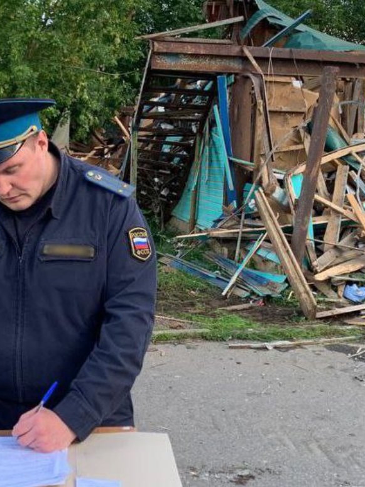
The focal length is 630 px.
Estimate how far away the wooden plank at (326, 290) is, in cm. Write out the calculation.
Opposite edges: (315, 280), (338, 298)
Real size ≈ 36.2 cm
Size in pixels = √((338 − 315)² + (298 − 280)²) = 29 px
Distance from the camera = focal length × real size / size in pixels = 630 × 36.2 / 29 = 786.4 cm
